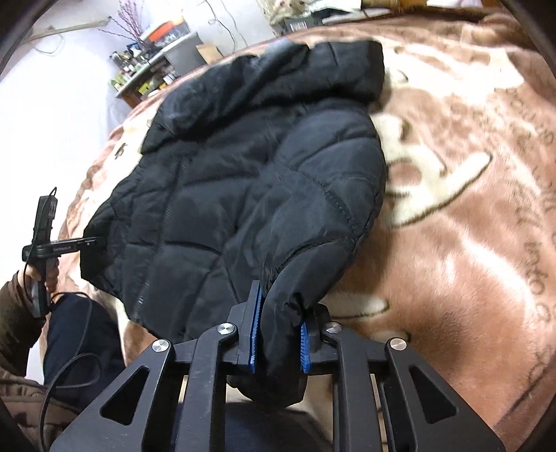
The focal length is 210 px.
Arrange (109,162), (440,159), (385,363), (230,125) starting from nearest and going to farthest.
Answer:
(385,363)
(440,159)
(230,125)
(109,162)

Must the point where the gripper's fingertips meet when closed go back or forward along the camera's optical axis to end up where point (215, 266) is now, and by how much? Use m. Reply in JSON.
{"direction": "forward", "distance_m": 0.052}

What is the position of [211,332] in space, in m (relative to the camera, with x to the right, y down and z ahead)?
(-0.025, 0.039, 0.075)

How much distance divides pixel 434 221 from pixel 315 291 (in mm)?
144

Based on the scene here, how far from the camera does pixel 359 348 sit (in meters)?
0.07

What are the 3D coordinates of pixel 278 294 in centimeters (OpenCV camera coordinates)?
(0.1, 2.7, 9.1)

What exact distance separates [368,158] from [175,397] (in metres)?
0.18

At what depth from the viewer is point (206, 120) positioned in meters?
0.27

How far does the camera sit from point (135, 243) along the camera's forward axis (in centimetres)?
26.5

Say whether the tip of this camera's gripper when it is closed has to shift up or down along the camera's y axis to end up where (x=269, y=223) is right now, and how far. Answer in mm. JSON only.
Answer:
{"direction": "up", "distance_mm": 44}

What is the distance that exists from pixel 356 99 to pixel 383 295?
23.3 centimetres

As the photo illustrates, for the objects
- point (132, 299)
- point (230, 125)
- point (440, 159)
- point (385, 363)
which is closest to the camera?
point (385, 363)

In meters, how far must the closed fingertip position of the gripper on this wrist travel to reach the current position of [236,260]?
0.05

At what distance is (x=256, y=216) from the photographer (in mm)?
166

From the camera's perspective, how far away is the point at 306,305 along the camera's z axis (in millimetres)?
91

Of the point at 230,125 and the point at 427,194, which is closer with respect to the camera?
the point at 427,194

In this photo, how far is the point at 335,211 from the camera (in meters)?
0.11

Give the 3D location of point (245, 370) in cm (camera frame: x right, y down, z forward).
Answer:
(-1.1, 4.8, 6.4)

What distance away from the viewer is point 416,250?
152 mm

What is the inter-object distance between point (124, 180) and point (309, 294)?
44.5 centimetres

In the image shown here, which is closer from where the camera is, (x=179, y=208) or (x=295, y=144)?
(x=295, y=144)

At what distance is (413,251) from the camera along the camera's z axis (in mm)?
153

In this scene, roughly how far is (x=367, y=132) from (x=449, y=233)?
119 mm

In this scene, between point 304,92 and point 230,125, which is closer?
point 304,92

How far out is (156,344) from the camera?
0.06 meters

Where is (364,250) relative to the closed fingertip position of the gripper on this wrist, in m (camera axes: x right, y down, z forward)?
(0.074, -0.022, 0.044)

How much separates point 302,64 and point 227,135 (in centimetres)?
15.7
